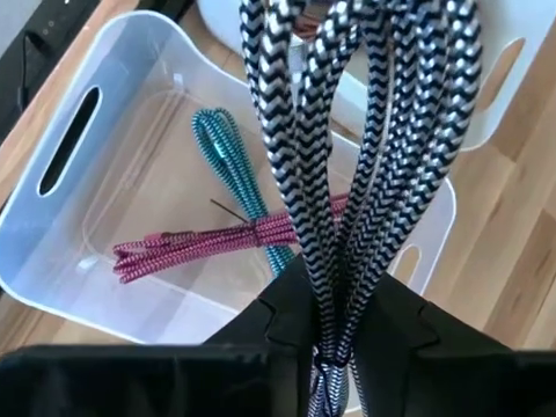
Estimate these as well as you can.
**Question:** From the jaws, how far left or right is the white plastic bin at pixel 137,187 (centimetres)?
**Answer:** Left by 10.8 centimetres.

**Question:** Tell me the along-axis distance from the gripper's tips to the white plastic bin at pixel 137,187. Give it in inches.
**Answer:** Roughly 4.8 inches.

